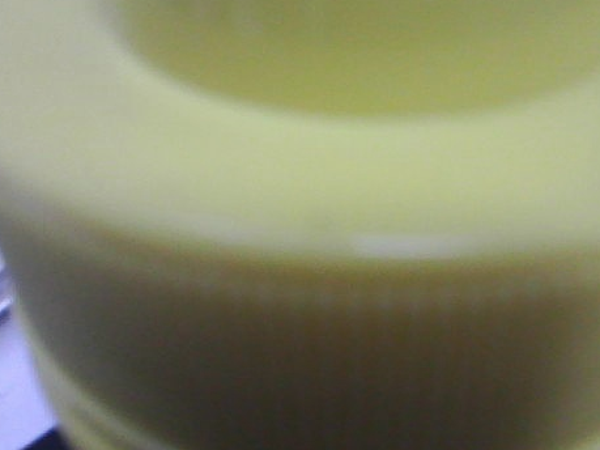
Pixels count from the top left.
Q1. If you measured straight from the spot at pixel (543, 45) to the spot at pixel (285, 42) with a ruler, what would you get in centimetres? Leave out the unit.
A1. 9.4

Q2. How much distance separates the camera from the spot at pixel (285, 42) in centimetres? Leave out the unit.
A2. 19.1

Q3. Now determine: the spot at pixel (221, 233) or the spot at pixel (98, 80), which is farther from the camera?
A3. spot at pixel (98, 80)

